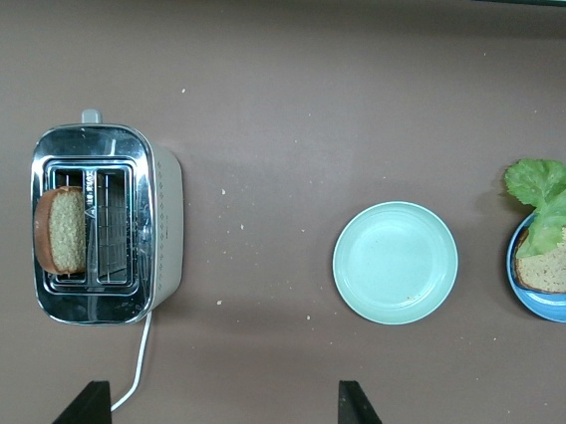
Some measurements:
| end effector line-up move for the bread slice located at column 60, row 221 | left by 21 cm; up by 6 cm |
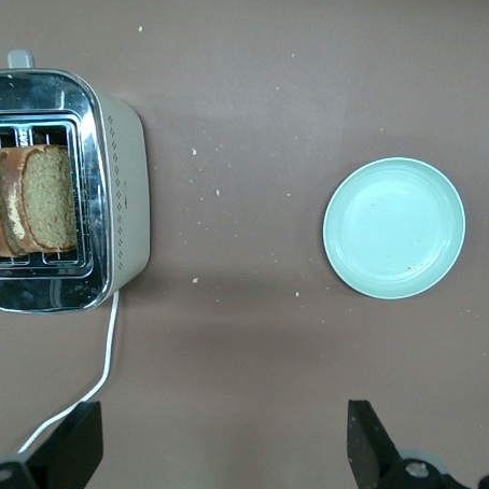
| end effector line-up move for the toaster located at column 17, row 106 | left by 22 cm; up by 18 cm |
